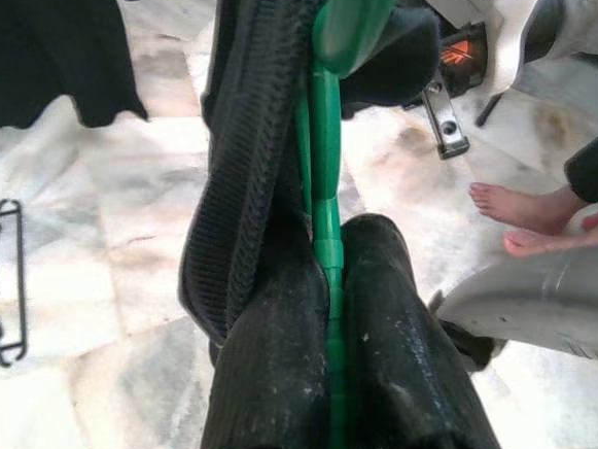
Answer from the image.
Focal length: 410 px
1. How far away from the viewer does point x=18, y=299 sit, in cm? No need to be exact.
80
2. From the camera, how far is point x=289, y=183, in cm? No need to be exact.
9
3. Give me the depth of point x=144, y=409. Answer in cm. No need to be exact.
74
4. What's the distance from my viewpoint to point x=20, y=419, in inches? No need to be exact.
28
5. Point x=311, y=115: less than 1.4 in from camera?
No
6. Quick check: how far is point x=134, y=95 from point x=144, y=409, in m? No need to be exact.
0.62
